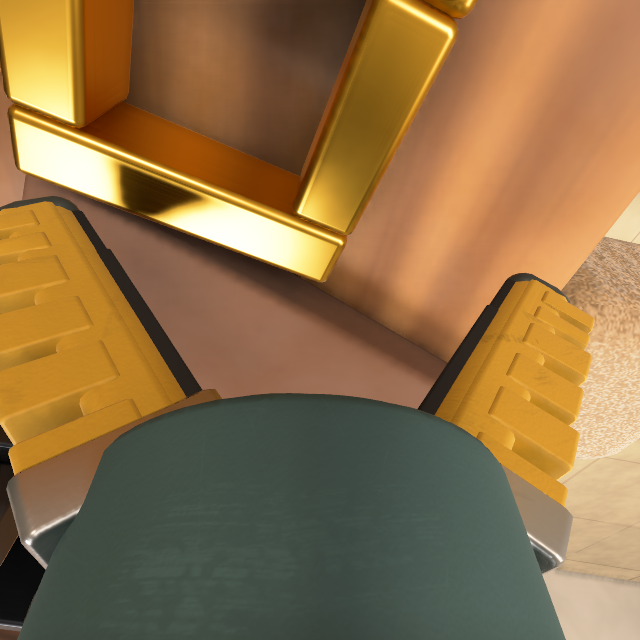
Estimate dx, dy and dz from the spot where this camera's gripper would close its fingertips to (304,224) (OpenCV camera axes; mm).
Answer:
(0, -16, -1)

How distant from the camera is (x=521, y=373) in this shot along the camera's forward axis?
0.08m

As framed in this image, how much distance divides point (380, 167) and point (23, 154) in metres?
0.10

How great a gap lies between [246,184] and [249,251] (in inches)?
0.77

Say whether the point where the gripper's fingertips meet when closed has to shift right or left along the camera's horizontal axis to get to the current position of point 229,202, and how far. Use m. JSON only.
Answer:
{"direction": "left", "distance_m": 0.020}

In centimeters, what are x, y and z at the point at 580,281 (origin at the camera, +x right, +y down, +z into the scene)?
(28.8, -4.3, 44.2)

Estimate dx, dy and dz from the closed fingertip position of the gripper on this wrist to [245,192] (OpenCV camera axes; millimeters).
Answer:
(-16, -25, -3)

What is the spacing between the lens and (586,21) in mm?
102

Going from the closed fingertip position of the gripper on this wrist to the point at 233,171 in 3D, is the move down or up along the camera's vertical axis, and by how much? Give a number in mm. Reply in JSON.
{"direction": "up", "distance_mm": 33}

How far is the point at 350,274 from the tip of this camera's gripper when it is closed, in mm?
49

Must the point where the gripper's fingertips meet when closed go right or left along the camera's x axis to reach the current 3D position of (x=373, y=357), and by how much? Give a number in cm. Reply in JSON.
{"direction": "right", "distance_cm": 2.7}

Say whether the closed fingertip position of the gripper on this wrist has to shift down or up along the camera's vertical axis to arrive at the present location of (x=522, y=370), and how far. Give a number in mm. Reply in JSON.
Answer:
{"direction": "down", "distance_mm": 22}

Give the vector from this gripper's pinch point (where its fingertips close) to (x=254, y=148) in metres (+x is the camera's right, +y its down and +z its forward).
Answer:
(-0.017, -0.045, 0.014)

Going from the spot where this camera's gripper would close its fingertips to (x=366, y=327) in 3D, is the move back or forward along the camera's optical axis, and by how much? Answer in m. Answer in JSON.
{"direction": "forward", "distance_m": 0.052}

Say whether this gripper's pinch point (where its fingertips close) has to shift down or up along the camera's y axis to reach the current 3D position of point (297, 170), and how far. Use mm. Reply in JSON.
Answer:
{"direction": "up", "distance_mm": 39}

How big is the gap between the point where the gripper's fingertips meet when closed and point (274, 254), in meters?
0.01

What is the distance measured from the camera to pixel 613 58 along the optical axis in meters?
0.11

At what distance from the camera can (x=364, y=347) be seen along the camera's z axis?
0.16 meters

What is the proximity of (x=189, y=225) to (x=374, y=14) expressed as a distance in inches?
2.79

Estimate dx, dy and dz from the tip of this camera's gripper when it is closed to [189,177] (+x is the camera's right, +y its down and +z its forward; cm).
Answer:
(-3.1, -2.8, -0.8)
